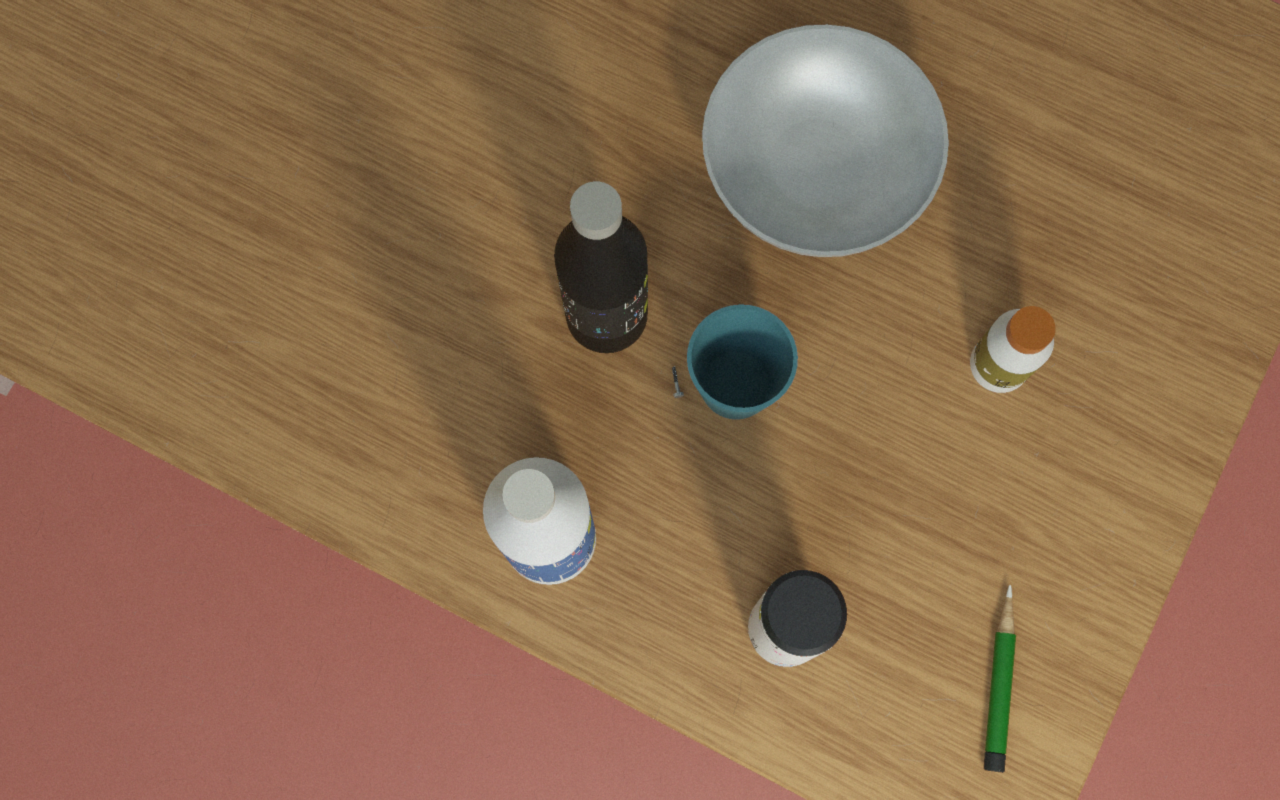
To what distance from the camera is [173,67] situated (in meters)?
1.168

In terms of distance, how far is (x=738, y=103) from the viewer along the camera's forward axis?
3.716ft

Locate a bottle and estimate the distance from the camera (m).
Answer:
(540, 520), 0.906 m

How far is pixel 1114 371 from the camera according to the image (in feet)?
3.647

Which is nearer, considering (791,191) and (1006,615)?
(1006,615)

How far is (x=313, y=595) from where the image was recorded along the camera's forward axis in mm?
1729

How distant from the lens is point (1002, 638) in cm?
105.8

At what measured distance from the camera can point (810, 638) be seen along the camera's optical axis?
0.939 m

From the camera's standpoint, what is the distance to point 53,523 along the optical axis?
1748mm

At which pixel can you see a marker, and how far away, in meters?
(1000, 690), 1.049 meters

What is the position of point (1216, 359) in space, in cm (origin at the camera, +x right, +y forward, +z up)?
(41.6, 111.3, 2.9)

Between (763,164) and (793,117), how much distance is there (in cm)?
4.4

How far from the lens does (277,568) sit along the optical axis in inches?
68.33

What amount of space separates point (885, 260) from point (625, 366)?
8.14 inches

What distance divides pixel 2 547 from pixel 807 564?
1068mm

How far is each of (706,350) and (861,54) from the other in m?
0.252

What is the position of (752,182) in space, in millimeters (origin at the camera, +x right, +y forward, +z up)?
(83, 1136, 160)

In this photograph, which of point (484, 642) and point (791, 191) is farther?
point (484, 642)

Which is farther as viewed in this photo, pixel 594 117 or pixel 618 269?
pixel 594 117
